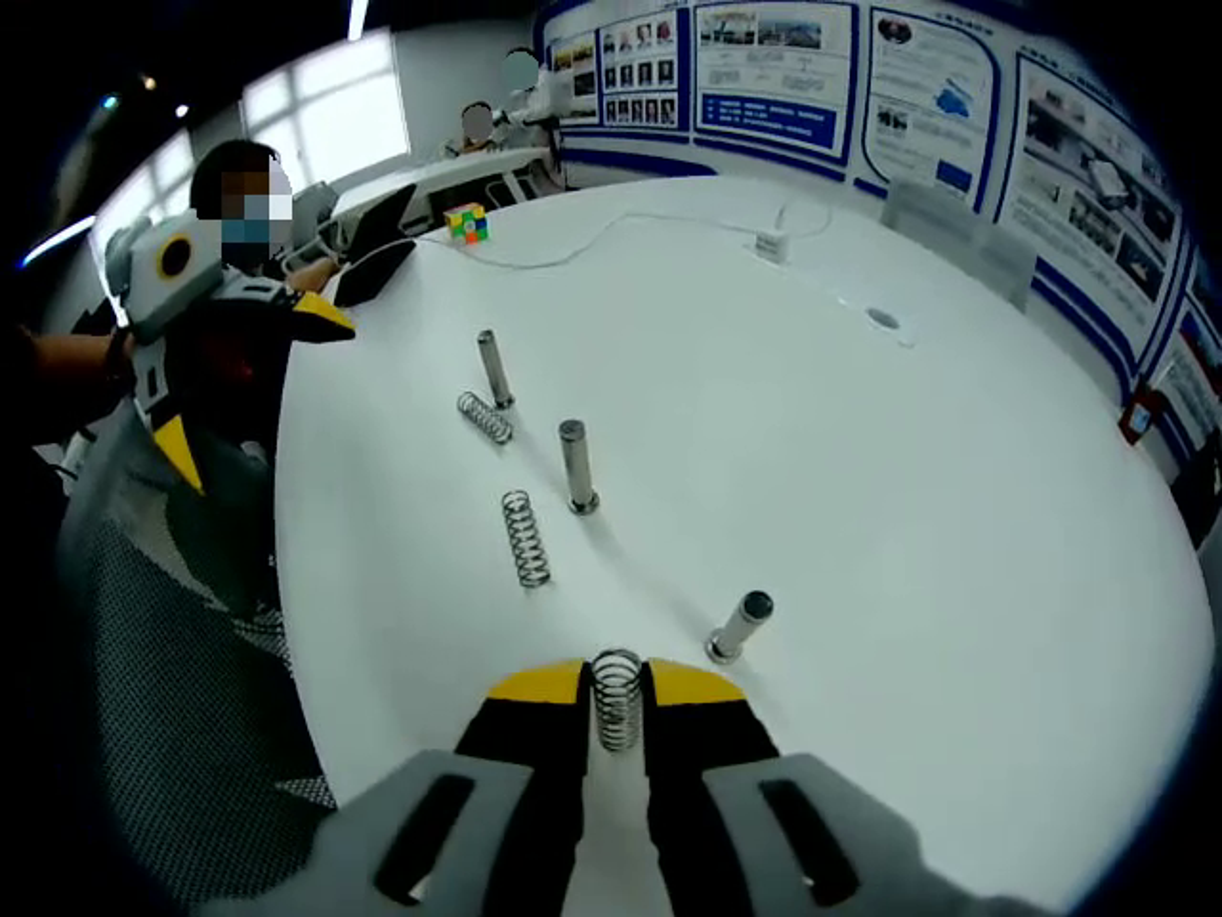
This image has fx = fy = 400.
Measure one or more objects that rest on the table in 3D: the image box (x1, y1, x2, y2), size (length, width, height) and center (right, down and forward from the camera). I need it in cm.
1. metal pin: [705, 590, 773, 665], [1.2, 1.2, 5.7], [4.8, 6.8, 14.0] cm
2. metal pin: [559, 418, 600, 516], [1.3, 1.1, 5.8], [-1.4, 0.8, 19.4] cm

